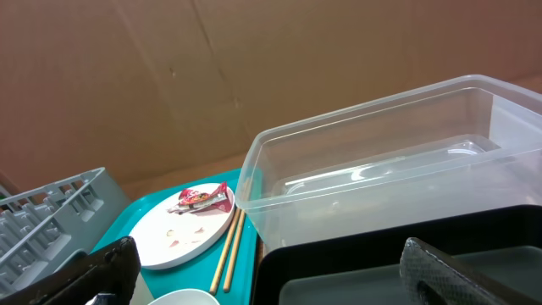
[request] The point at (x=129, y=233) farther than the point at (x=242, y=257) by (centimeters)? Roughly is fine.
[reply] About 15 centimetres further away.
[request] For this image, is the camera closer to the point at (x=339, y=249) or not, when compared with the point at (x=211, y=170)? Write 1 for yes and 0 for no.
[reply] 1
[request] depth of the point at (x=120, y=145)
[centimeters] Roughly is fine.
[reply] About 69 centimetres from the camera.
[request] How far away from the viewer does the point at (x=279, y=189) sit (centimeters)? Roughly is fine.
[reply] I'd estimate 45 centimetres.
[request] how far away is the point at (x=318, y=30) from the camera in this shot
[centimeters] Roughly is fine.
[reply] Approximately 52 centimetres.
